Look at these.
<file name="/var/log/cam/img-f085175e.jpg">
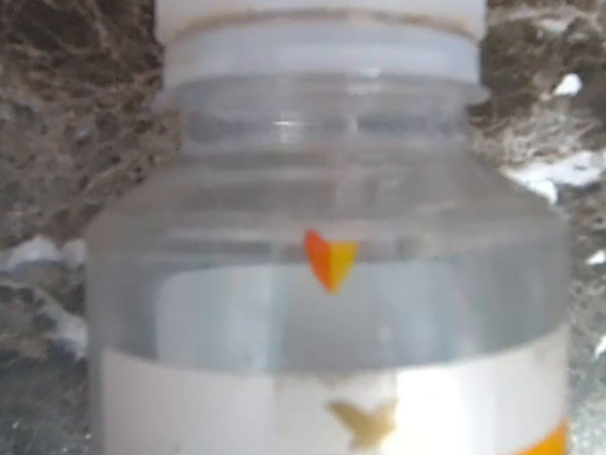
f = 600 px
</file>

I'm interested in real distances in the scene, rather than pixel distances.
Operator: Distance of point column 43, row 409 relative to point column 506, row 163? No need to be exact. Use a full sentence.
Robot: Measured point to point, point column 506, row 163 and point column 43, row 409 are 94 millimetres apart.
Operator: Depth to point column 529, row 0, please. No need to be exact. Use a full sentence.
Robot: Point column 529, row 0 lies at roughly 110 millimetres from the camera.
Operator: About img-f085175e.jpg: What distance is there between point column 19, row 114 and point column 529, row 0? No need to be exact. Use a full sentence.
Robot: Taking depth into account, point column 19, row 114 and point column 529, row 0 are 94 millimetres apart.
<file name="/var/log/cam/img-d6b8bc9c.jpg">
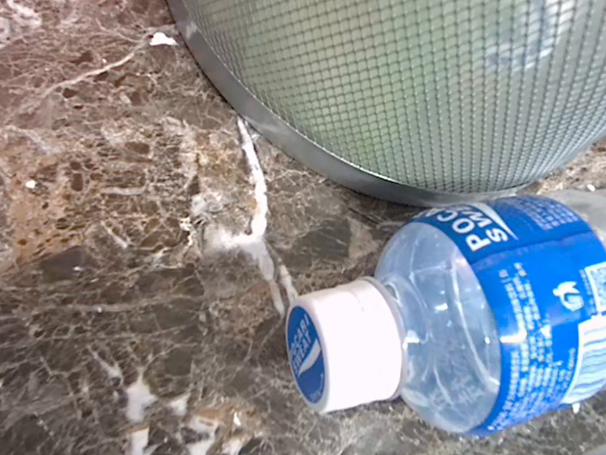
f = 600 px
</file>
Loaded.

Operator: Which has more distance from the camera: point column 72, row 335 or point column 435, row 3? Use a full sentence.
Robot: When point column 435, row 3 and point column 72, row 335 are compared by camera distance, the farther is point column 72, row 335.
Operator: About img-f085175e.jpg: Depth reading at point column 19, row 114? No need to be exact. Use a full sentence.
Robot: Looking through the camera, point column 19, row 114 is about 105 millimetres away.
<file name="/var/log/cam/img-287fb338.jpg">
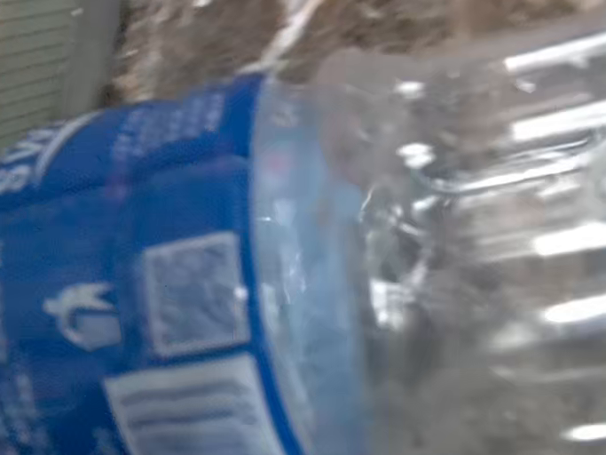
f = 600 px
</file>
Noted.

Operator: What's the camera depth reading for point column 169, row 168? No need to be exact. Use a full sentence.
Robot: The z-distance from the camera to point column 169, row 168 is 73 millimetres.
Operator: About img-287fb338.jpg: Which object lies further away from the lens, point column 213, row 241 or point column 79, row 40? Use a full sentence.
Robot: Between point column 213, row 241 and point column 79, row 40, the greater distance from the camera belongs to point column 79, row 40.
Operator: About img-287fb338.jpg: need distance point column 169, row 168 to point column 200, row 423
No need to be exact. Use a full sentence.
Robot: The straight-line distance between point column 169, row 168 and point column 200, row 423 is 28 millimetres.
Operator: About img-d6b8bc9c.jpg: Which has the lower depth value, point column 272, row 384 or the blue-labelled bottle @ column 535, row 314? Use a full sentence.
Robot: Comparing point column 272, row 384 and the blue-labelled bottle @ column 535, row 314, the smaller distance from the camera belongs to the blue-labelled bottle @ column 535, row 314.
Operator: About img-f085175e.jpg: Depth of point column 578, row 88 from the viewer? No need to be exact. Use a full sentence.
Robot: Relative to the camera, point column 578, row 88 sits at a depth of 112 millimetres.
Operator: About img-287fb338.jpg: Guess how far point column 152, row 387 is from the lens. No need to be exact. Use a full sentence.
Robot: The scene depth at point column 152, row 387 is 72 millimetres.
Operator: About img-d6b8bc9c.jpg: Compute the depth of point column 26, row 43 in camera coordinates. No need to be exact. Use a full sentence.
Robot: The camera sees point column 26, row 43 at a depth of 208 millimetres.
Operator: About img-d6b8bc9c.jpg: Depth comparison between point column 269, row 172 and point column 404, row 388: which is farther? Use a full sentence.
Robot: When point column 269, row 172 and point column 404, row 388 are compared by camera distance, the farther is point column 269, row 172.
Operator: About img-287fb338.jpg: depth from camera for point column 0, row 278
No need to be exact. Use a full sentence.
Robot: The scene depth at point column 0, row 278 is 78 millimetres.
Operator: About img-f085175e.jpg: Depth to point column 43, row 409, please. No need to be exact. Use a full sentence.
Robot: Point column 43, row 409 appears at a camera distance of 109 millimetres.
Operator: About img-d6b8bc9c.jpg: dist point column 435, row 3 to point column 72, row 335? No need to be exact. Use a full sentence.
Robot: The real-world distance between point column 435, row 3 and point column 72, row 335 is approximately 134 millimetres.
